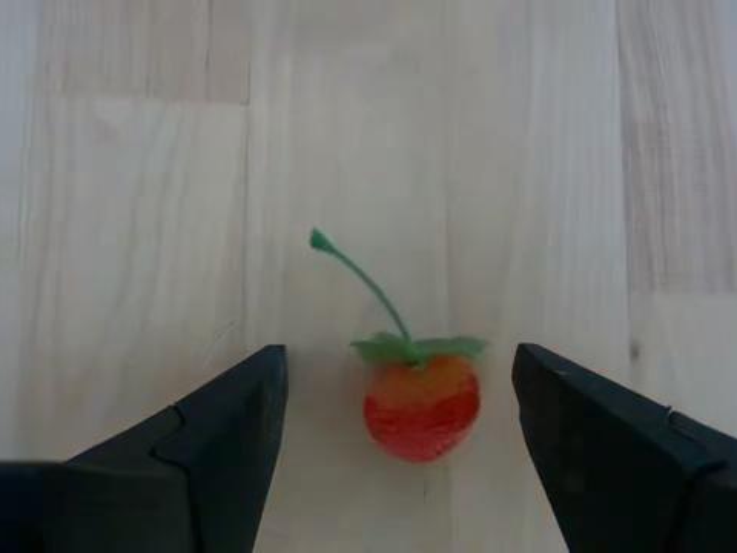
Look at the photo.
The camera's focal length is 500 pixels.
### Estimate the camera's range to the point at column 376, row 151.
The depth is 4.2 in.

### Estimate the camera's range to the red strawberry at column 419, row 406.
The depth is 3.9 in.

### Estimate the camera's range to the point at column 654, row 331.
The depth is 4.7 in.

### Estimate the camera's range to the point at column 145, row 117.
The depth is 3.9 in.

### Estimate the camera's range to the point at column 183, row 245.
The depth is 3.9 in.

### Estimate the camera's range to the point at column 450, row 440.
The depth is 3.9 in.

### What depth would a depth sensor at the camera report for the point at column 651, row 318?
Depth: 4.7 in.

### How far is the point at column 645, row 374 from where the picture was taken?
That's 4.6 in.

